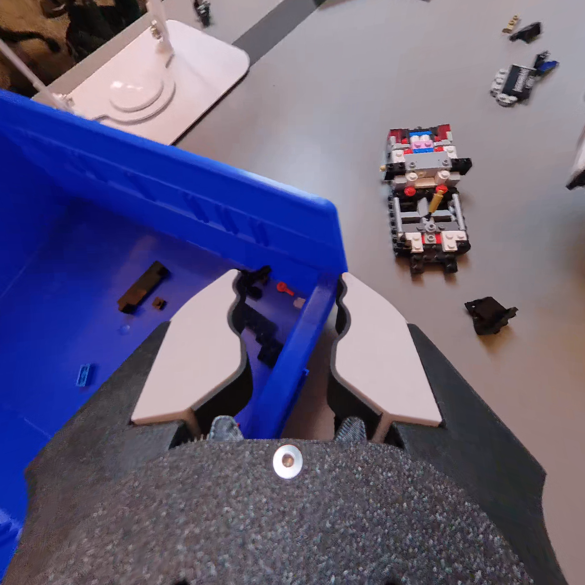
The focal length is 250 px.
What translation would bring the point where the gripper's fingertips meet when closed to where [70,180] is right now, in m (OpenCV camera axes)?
(-0.193, -0.088, 0.071)

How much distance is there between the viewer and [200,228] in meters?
0.18

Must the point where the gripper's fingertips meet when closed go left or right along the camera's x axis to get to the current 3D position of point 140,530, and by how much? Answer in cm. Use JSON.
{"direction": "left", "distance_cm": 2.4}

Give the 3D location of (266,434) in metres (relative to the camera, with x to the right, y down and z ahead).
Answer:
(-0.014, 0.074, 0.127)

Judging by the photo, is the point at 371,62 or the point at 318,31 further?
the point at 318,31

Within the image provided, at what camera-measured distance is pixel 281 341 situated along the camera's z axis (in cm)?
18.8

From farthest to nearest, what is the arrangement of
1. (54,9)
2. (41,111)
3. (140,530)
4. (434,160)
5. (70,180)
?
1. (54,9)
2. (70,180)
3. (434,160)
4. (41,111)
5. (140,530)

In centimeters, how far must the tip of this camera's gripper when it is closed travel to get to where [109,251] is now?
19.0

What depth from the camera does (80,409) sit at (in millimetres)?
61

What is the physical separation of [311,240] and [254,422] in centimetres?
10.0

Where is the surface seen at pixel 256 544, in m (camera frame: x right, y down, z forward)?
(-0.006, 0.040, 0.039)

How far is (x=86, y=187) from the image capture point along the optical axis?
0.21 metres

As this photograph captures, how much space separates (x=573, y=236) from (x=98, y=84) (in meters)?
0.50

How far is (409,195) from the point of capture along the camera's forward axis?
19.7 centimetres

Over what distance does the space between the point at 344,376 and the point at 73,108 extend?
41.5 cm

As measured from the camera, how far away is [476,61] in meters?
0.25

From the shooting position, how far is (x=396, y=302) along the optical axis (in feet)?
0.62

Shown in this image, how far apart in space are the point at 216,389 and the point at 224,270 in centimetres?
15.6

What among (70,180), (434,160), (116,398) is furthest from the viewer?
(70,180)

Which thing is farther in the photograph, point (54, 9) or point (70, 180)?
point (54, 9)

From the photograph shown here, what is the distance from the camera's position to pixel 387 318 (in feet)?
0.31

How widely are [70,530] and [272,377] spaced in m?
0.10

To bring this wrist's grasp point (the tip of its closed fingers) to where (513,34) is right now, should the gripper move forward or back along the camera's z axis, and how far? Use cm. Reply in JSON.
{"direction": "forward", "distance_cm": 10.0}

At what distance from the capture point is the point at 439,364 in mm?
76

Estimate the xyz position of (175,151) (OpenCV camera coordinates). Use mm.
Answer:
(-58, -69, 121)

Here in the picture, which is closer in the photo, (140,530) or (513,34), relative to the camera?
(140,530)

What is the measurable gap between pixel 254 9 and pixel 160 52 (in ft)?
0.43
